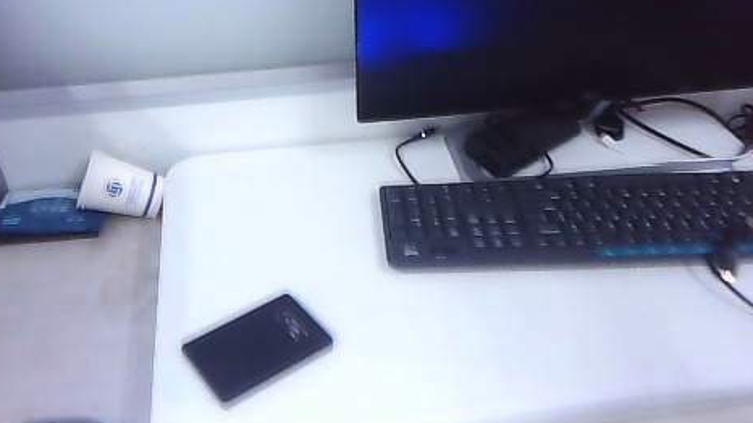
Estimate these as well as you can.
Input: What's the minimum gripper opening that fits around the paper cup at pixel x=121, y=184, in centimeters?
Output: 6.3
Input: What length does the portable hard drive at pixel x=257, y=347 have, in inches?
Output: 4.7
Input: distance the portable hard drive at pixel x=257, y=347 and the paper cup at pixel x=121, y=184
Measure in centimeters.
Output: 32.6
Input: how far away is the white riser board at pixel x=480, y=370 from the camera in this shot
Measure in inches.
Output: 26.1
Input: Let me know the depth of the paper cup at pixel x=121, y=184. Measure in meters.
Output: 0.892
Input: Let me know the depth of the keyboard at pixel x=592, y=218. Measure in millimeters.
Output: 794
